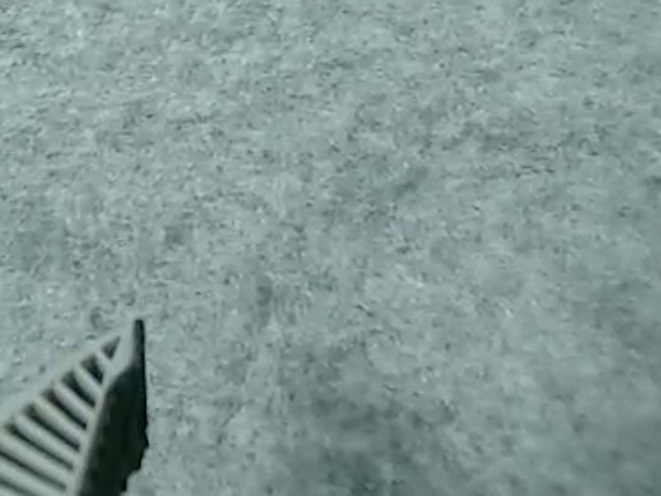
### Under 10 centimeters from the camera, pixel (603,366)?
No

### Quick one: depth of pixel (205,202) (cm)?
Roughly 21.4 centimeters from the viewpoint.

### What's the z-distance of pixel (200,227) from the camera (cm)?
Estimated at 21.0 centimeters.

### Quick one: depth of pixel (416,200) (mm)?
212 millimeters from the camera.

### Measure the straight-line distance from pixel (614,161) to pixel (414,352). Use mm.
Somewhere around 73 millimeters.

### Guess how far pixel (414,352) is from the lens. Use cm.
Around 19.1 centimeters.

